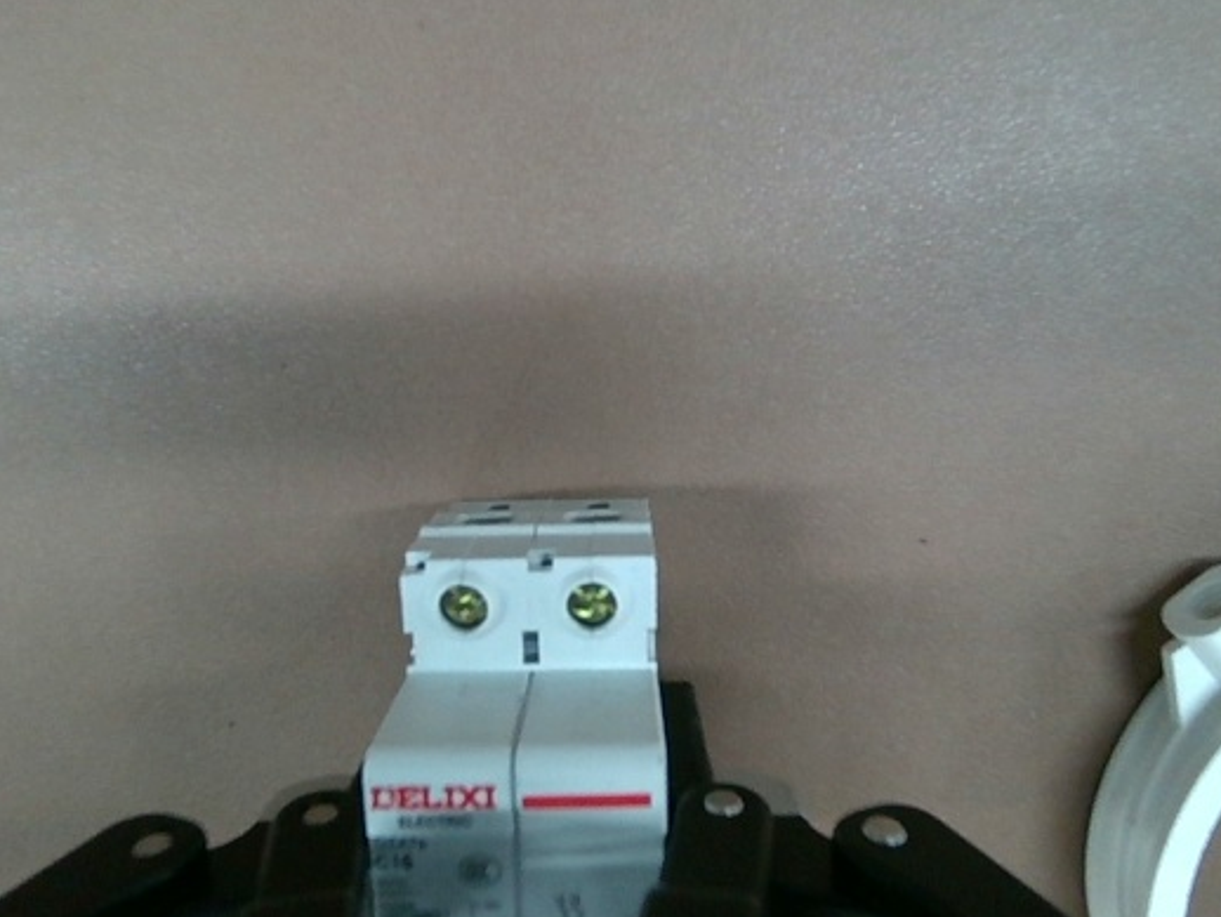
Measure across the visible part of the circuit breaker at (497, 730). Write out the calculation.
Real size: about 3.5 cm
Endpoints: (378, 730), (661, 730)
Apparent size = 661 - 378 = 283 px
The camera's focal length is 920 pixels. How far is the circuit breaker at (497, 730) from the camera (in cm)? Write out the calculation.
Depth = focal length * real size / apparent size = 920 * 3.5 / 283 = 11.4 cm
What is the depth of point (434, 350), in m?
0.163
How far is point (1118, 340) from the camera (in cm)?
15.7
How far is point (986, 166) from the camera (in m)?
0.154
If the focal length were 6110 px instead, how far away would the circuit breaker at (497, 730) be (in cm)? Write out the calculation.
Depth = focal length * real size / apparent size = 6110 * 3.5 / 283 = 75.6 cm
